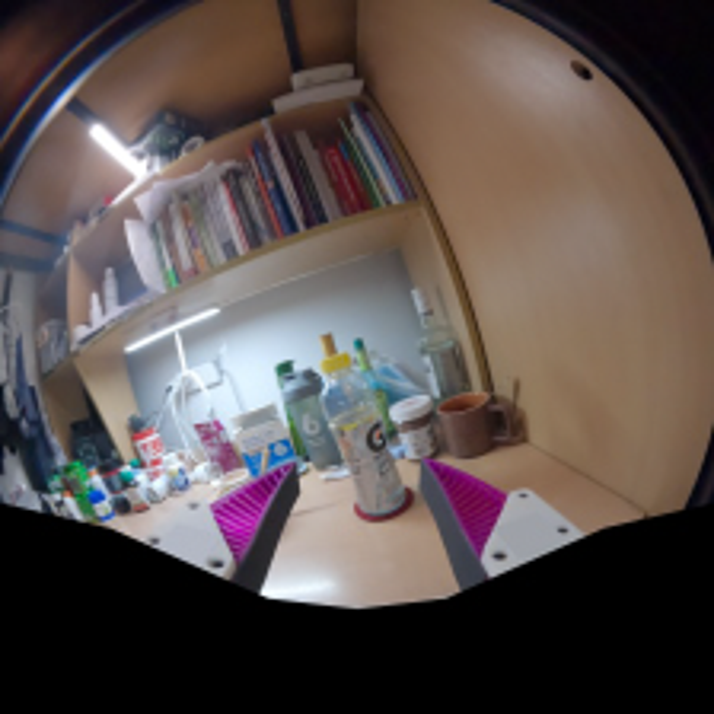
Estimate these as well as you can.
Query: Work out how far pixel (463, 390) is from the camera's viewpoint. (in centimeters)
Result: roughly 57.3 centimeters
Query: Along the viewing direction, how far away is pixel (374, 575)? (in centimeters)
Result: roughly 23.9 centimeters
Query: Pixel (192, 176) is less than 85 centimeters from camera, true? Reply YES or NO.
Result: YES
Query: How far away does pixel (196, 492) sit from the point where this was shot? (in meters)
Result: roughly 0.581 meters
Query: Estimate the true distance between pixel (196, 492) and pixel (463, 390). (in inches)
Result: roughly 28.5 inches
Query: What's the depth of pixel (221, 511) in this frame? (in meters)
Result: roughly 0.086 meters
